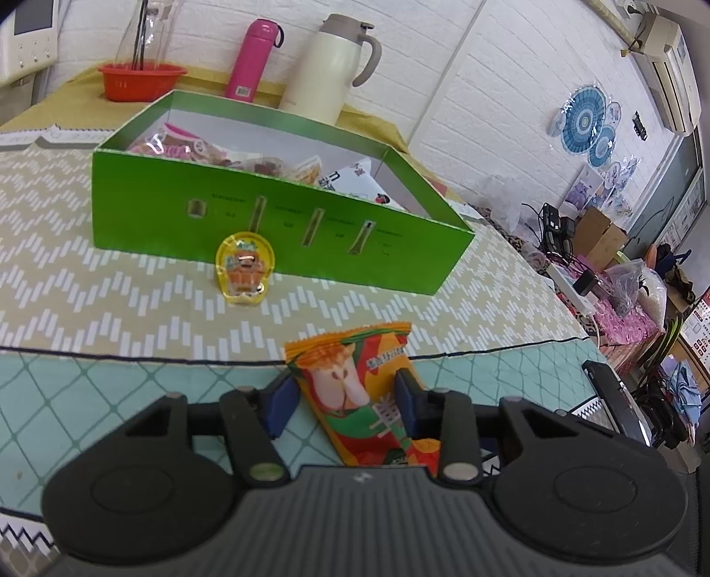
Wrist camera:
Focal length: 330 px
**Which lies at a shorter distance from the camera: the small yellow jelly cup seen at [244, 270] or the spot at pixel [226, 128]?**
the small yellow jelly cup seen at [244, 270]

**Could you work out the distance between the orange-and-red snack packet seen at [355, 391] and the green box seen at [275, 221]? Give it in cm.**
about 12 cm

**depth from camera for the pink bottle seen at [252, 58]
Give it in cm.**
about 50 cm

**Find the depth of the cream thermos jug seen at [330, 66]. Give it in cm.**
about 54 cm

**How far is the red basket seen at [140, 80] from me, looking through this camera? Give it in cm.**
about 36 cm

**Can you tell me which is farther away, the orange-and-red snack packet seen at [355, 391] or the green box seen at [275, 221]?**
the green box

